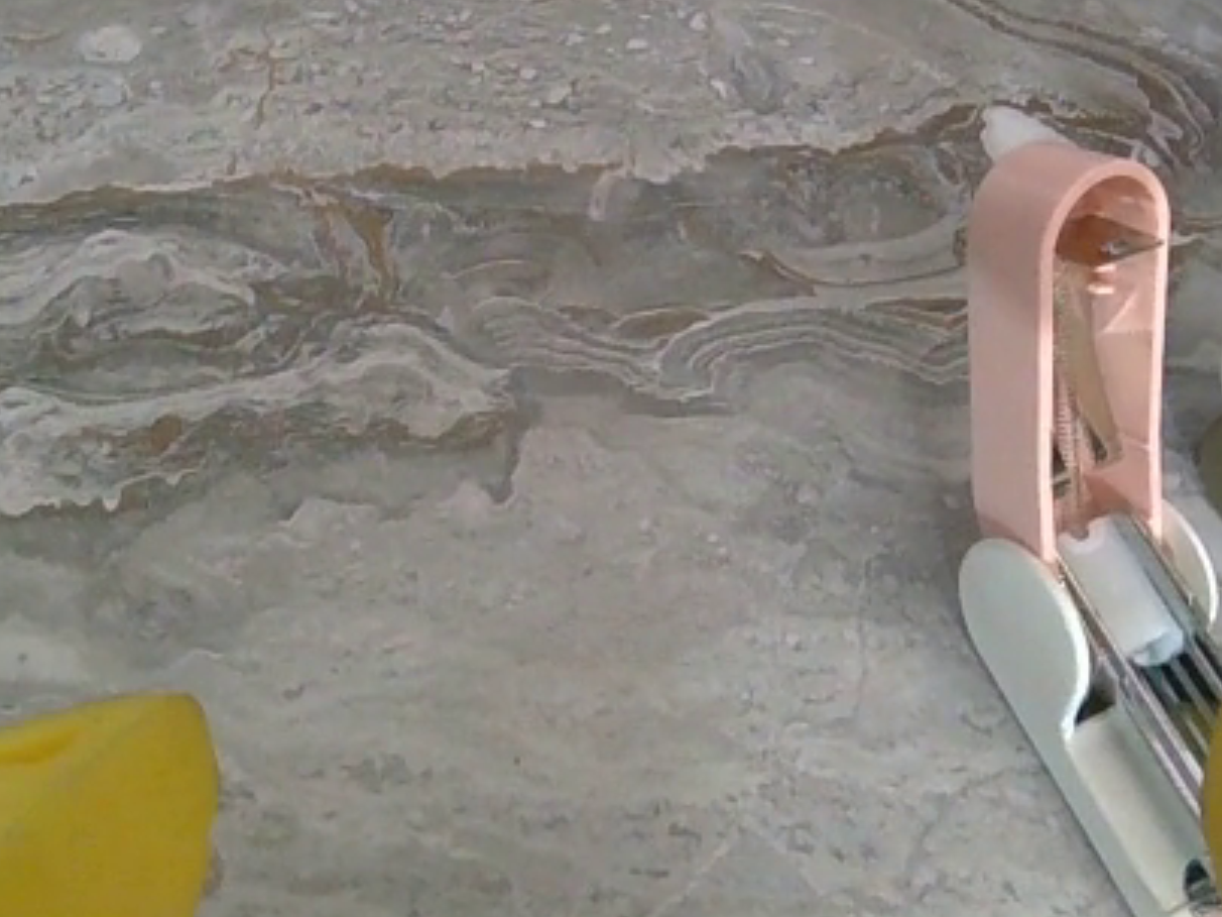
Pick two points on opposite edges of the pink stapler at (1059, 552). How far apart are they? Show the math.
Real size ≈ 3.3 cm
Edges: (962, 566), (1196, 533)
Size in pixels = √((1196 - 962)² + (566 - 533)²) = 236 px
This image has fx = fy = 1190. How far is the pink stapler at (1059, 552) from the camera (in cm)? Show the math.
Distance from the camera = focal length · real size / size in pixels = 1190 · 3.3 / 236 = 16.6 cm
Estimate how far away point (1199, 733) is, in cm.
15.8
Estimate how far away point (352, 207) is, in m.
0.208
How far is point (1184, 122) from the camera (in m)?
0.261
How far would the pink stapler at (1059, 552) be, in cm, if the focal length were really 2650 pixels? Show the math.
Distance from the camera = focal length · real size / size in pixels = 2650 · 3.3 / 236 = 37.1 cm
